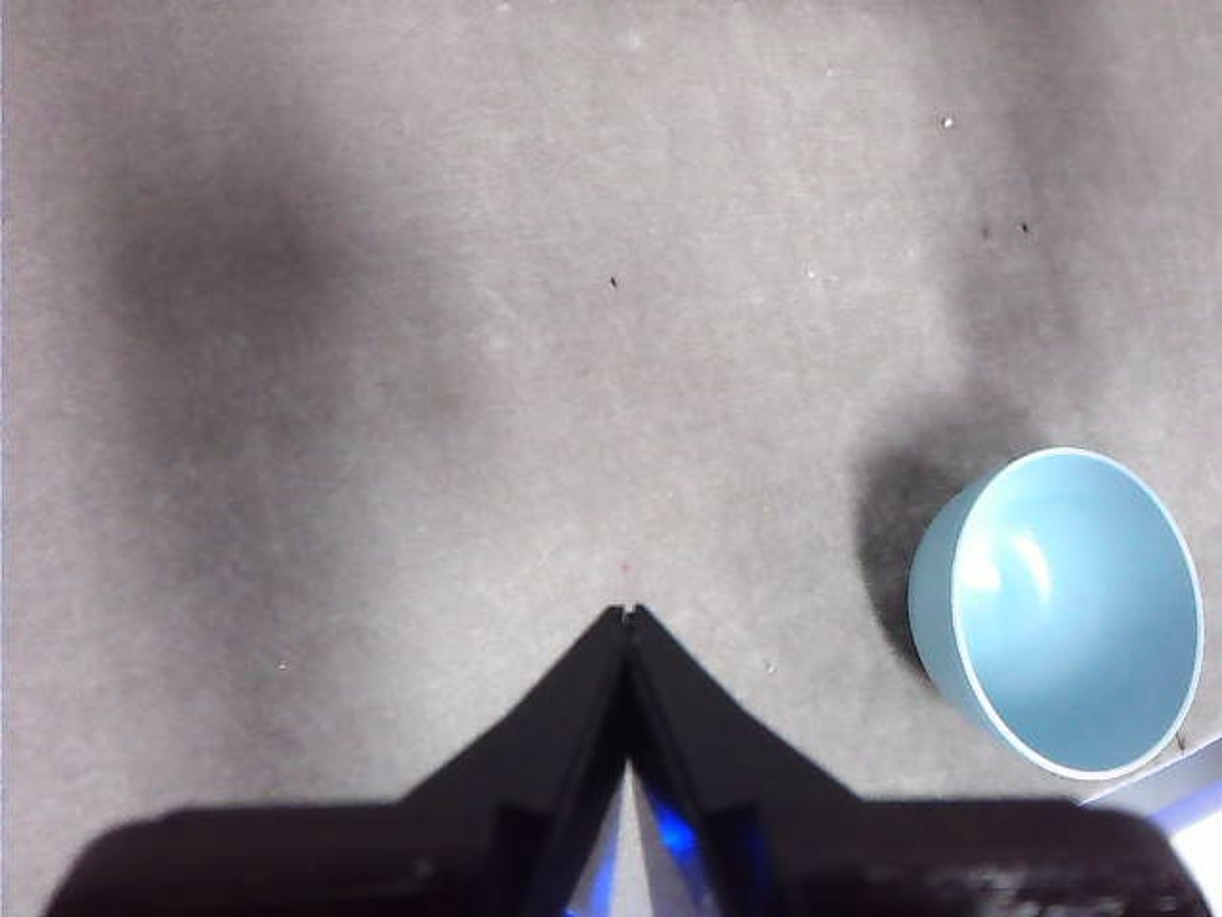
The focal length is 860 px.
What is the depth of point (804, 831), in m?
0.055
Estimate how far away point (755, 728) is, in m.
0.092
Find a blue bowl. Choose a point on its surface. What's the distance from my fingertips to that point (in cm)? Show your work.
Where the fingertips would meet: at (632, 668), depth ≈ 12.3 cm
Blue bowl: at (1054, 593), depth ≈ 36.7 cm
Ahead = object depth − fingertip depth = 36.7 − 12.3 = 24.4 cm
Right of the fingertips ≈ 18.0 cm
Down from the fingertips ≈ 2.7 cm
Straight-line distance = √(ahead² + right² + down²) = √(24.4² + 18.0² + 2.7²) = 30.4 cm
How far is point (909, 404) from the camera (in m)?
0.373
